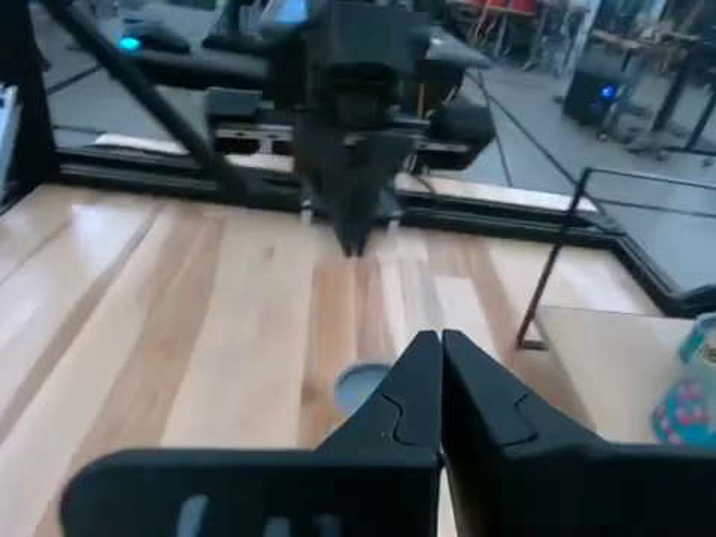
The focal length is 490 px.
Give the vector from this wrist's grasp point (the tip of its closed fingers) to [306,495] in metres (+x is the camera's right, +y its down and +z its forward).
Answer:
(-0.022, -0.003, -0.071)

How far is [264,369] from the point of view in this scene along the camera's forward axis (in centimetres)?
40.0

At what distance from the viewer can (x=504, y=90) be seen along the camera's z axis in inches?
170.94

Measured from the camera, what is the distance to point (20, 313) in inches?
16.44

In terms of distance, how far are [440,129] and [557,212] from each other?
451 mm

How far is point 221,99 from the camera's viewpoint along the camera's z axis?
11.70 inches

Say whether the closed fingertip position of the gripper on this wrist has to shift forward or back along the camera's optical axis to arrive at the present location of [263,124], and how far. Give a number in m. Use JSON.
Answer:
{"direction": "forward", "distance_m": 0.192}

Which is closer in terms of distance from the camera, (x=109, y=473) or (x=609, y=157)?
(x=109, y=473)

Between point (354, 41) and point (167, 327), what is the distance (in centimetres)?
28.6

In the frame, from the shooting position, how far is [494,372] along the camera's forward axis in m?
0.082

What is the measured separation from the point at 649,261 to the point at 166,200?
627 millimetres

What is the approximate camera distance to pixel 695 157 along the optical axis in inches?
155.50

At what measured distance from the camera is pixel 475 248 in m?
0.616

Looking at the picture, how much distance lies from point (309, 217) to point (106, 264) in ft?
0.748

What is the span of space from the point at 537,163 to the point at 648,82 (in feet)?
5.423

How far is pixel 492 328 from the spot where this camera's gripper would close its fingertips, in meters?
0.394

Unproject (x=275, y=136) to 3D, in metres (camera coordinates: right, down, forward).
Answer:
(-0.052, -0.083, 0.312)

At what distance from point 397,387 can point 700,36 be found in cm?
501.8

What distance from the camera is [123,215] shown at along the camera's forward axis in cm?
57.3

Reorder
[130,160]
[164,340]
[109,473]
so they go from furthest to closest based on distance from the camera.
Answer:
[130,160]
[164,340]
[109,473]

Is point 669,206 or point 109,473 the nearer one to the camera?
point 109,473

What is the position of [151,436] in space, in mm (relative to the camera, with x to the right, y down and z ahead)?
(-139, 113, 335)

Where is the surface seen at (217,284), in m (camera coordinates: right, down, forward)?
(-0.137, 0.016, 0.488)

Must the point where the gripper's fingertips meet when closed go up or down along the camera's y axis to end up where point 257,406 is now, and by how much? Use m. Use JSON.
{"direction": "down", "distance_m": 0.083}

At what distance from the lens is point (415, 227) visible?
0.642 metres

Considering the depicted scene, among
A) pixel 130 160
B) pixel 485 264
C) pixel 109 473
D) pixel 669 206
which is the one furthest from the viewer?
pixel 669 206

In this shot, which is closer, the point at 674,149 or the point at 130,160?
the point at 130,160
